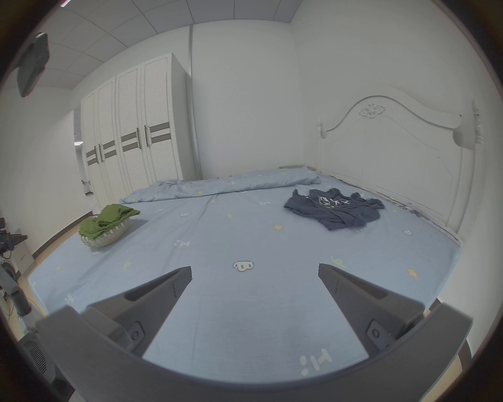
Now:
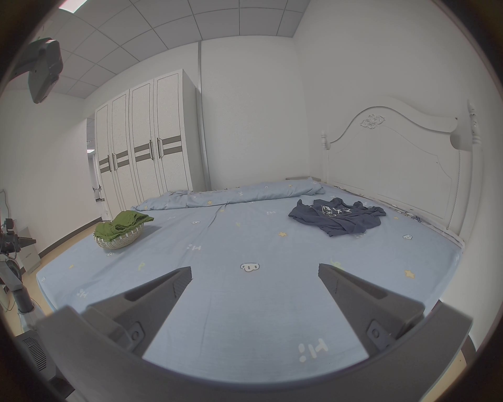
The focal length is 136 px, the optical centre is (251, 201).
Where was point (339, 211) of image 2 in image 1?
[336, 202]
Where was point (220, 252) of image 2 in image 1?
[211, 248]
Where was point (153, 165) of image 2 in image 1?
[141, 154]
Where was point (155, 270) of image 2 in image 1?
[141, 270]
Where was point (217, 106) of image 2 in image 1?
[208, 91]
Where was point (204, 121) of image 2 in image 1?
[195, 107]
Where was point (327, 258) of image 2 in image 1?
[327, 256]
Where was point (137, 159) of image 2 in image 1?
[124, 149]
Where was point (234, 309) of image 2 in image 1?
[227, 316]
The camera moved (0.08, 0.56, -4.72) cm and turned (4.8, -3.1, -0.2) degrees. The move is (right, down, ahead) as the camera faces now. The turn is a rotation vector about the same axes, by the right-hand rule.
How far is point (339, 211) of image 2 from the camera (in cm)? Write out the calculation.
Same point in image 1: (336, 202)
Lens distortion: too large to triangulate
Depth ~ 62.4 cm
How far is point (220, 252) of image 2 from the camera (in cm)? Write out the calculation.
Same point in image 1: (211, 248)
Lens distortion: small
Without the rotation = (211, 248) rotated by (-4.8, 3.1, 0.2) degrees = (218, 260)
Shift in y = 260 - 252 = 8 px, too small to triangulate
Depth ~ 43.3 cm
